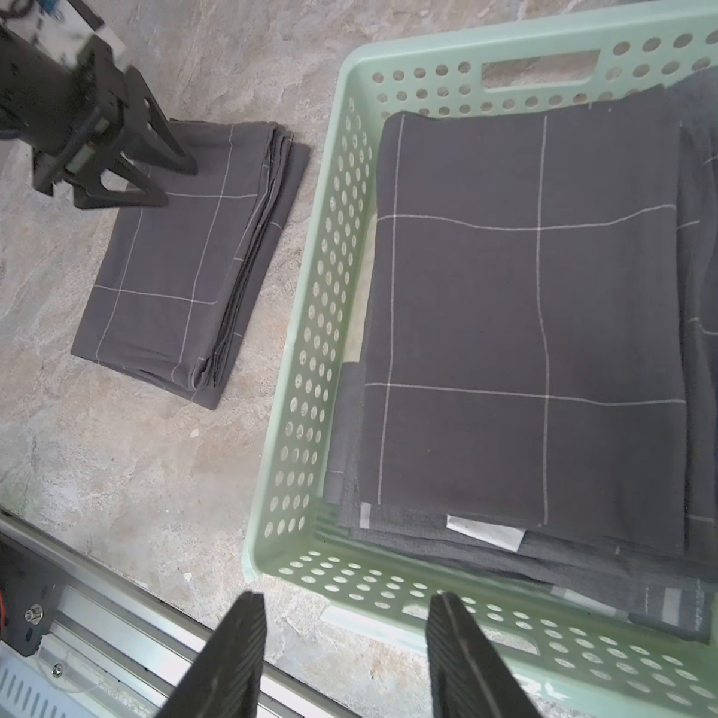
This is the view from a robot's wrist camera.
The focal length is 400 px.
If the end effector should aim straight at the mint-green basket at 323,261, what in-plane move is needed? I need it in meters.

0.02 m to the left / 0.03 m up

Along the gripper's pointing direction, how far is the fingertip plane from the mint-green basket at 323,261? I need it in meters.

0.21 m

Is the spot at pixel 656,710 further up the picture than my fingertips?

no

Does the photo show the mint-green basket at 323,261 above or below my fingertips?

above

